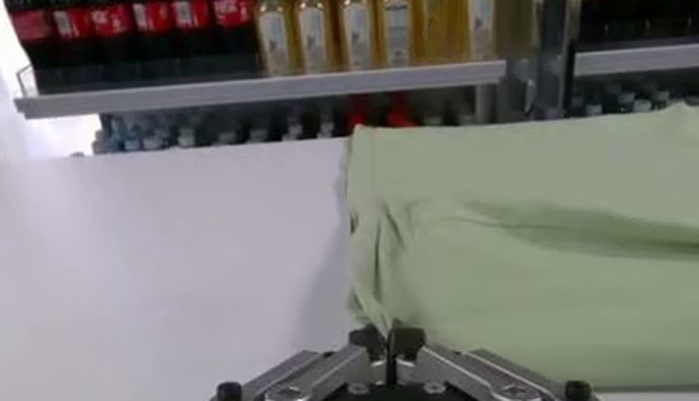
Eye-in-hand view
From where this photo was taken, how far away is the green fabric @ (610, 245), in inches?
It's roughly 11.2 in from the lens.
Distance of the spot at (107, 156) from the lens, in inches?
The spot at (107, 156) sits about 18.1 in away.
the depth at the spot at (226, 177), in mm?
Depth: 398 mm.
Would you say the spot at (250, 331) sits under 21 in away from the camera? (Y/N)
Y.
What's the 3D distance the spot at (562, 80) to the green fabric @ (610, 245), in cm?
I'd say 64.9 cm.
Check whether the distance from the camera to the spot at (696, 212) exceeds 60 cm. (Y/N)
N.
